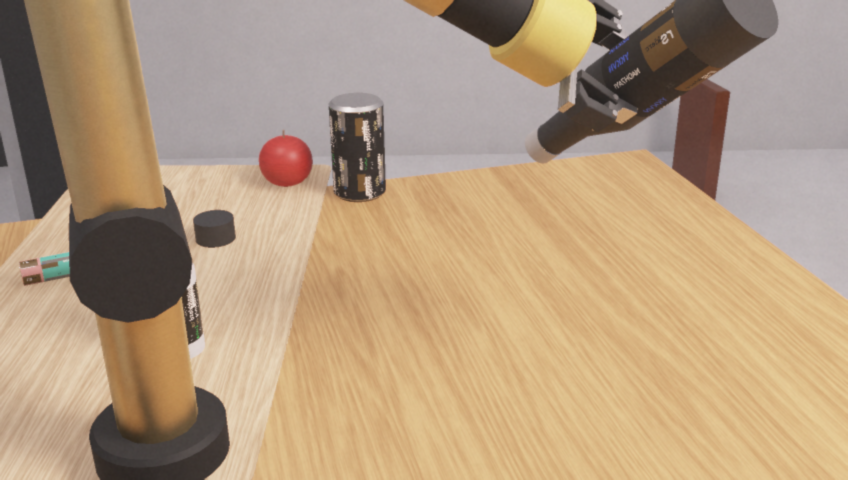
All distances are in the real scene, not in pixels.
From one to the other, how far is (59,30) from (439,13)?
25.0cm

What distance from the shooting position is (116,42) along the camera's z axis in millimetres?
574

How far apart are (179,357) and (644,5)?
2.959m

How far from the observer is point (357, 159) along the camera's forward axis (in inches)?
44.78

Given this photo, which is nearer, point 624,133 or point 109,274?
point 109,274

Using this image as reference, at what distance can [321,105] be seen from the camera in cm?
348.1

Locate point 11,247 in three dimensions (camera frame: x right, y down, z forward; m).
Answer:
(-0.465, 0.008, 1.067)

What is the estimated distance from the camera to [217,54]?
3.391 meters

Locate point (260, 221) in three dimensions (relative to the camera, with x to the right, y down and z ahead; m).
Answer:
(-0.193, -0.022, 1.118)

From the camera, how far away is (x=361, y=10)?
332.7cm

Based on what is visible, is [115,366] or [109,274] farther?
[115,366]

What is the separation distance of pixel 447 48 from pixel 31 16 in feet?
9.514

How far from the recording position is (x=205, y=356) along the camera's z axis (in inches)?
33.95

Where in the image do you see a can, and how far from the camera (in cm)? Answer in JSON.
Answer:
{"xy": [357, 146], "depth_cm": 113.0}

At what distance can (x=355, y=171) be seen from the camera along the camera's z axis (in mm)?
1144

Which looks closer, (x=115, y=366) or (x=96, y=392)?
(x=115, y=366)

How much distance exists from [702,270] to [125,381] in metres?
0.608

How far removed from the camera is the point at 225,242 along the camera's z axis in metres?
1.060

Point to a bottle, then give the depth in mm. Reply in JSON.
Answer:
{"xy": [664, 63], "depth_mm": 674}
